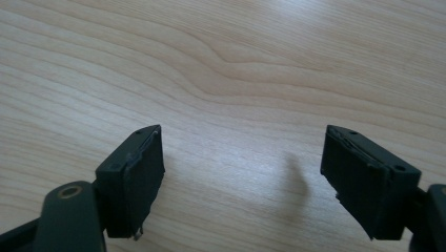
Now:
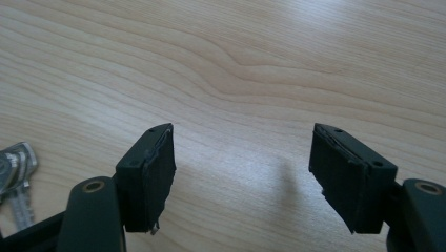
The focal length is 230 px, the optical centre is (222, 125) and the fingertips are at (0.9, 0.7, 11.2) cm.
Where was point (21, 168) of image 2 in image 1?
out of view
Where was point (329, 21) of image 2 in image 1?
[318, 14]
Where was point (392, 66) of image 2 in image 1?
[383, 63]
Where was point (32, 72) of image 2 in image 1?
out of view
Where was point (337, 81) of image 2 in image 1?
[328, 79]
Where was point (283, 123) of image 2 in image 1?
[275, 126]
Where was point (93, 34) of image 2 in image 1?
[55, 25]
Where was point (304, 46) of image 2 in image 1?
[294, 41]
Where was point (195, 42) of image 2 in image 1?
[175, 36]
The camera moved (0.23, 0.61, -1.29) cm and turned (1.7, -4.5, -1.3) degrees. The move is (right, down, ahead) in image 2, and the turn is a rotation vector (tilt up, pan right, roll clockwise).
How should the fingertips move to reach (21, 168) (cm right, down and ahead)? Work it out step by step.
In image 1: out of view, so can't triangulate
Depth by eye: about 11.6 cm
Right of the camera: about -10.3 cm
Down from the camera: about 2.2 cm
From the fingertips = (right, down, depth) - fingertips = (-10.3, 2.2, 11.6) - (0.9, 0.7, 11.2) = (-11.2, 1.5, 0.4) cm
Between the fingers? no
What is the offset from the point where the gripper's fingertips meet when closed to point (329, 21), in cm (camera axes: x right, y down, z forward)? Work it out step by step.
In image 1: (318, 14)
Lens distortion: small
With the camera's turn undone = (318, 14) rotated by (-1.7, 4.5, 1.3) degrees = (341, 21)
Disparity in x = 341 - 329 = 12 px
Pixels from centre = 341 - 222 = 119 px
Depth = (focal length * move right - pixels from centre * move ahead) / disparity = (230 * 0.23 - 119 * (-1.29)) / 12 = (52.9 - (-153.51)) / 12 = 206.41 / 12 = 17.2 cm
Right of the camera: about 8.1 cm
Down from the camera: about -7.9 cm
From the fingertips = (right, down, depth) - fingertips = (8.1, -7.9, 17.2) - (0.9, 0.7, 11.2) = (7.2, -8.6, 6.0) cm
Between the fingers? no
